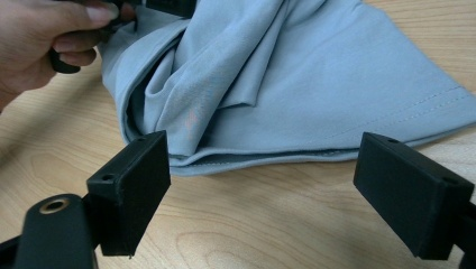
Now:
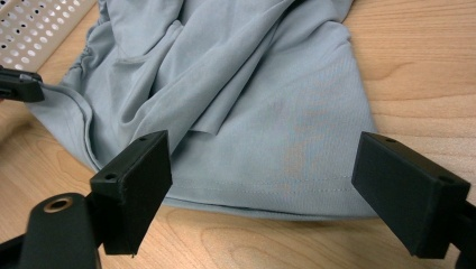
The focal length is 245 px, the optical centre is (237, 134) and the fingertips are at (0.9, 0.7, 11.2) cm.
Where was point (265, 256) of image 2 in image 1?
[238, 260]
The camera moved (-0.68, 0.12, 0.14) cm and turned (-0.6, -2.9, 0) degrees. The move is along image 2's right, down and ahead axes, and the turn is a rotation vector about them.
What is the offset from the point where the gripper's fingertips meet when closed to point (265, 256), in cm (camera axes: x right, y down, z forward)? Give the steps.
Match in image 1: (238, 260)
Lens distortion: small
Without the rotation = (238, 260) rotated by (0.6, 2.9, 0) degrees = (250, 257)
Parallax in x = 250 - 265 = -15 px
Pixels from centre = 250 - 237 = 13 px
Depth = (focal length × move right - pixels from centre × move ahead) / parallax = (245 × (-0.68) - 13 × 0.14) / (-15) = (-166.6 - 1.82) / (-15) = -168.42 / (-15) = 11.2 cm
Right of the camera = (x - centre x) × depth / focal length = (265 - 237) × 11.2 / 245 = 1.3 cm
Down from the camera = (y - centre y) × depth / focal length = (256 - 134) × 11.2 / 245 = 5.6 cm
Offset = (right, down, depth) - fingertips = (1.3, 5.6, 11.2) - (0.9, 0.7, 11.2) = (0.4, 4.9, 0.0) cm
Is that point where the fingertips would close? no
